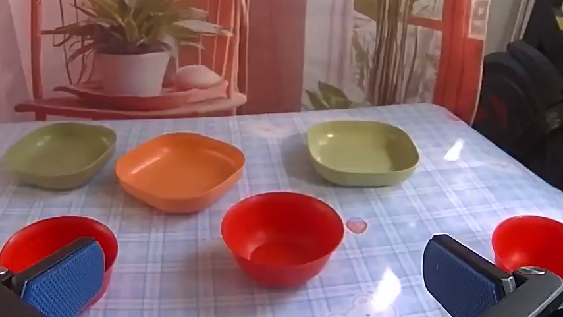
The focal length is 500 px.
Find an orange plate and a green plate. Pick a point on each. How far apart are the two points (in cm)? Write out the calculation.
Orange plate: at (178, 173), depth ≈ 63.9 cm
Green plate: at (350, 152), depth ≈ 70.2 cm
Offset in the image plane ≈ 23.7 cm
Depth offset = 70.2 - 63.9 = 6.3 cm
Straight-line distance = √(offset in the image plane² + depth offset²) = √(23.7² + 6.3²) = 24.5 cm
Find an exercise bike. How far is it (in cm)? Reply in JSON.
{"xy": [536, 107], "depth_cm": 94.8}
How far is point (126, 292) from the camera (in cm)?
45.1
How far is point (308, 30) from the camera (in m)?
0.95
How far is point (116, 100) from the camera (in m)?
0.95
